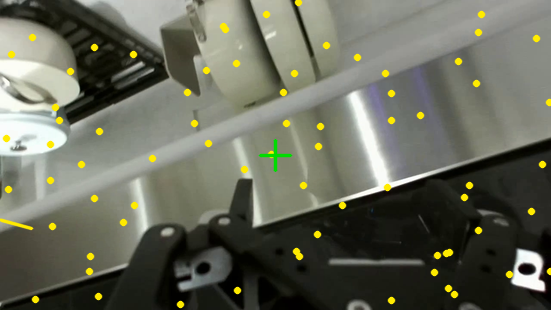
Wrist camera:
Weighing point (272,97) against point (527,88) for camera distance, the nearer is point (527,88).
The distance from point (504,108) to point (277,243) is 0.190 m.
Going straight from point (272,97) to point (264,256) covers 0.782 m.
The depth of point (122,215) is 0.300 m.
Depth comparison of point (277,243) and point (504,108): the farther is point (504,108).
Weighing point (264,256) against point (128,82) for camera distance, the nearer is point (264,256).
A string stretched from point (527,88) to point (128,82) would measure 1.038 m.
